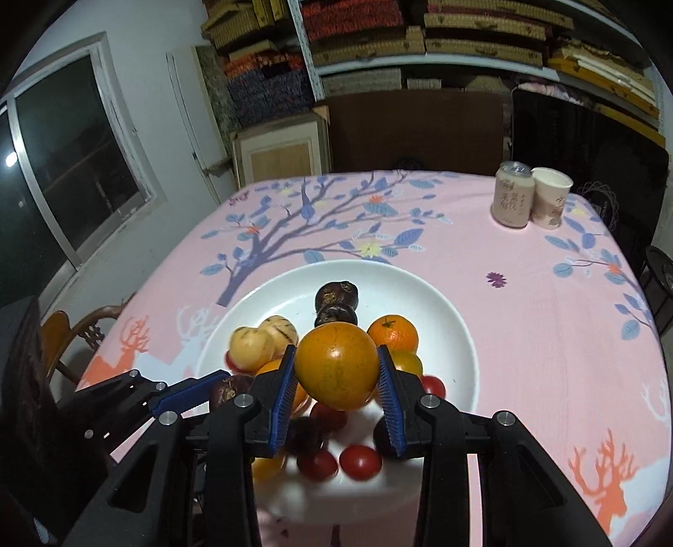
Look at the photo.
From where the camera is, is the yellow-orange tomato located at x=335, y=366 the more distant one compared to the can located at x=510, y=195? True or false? False.
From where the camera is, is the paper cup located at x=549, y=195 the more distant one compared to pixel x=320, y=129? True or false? False.
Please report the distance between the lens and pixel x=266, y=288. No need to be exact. The camera is 29 cm from pixel x=266, y=288.
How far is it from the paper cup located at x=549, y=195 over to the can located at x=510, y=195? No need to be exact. roughly 7 cm
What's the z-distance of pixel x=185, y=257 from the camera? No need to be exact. Estimated at 44 cm.
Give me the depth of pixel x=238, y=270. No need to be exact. That's 38 cm.
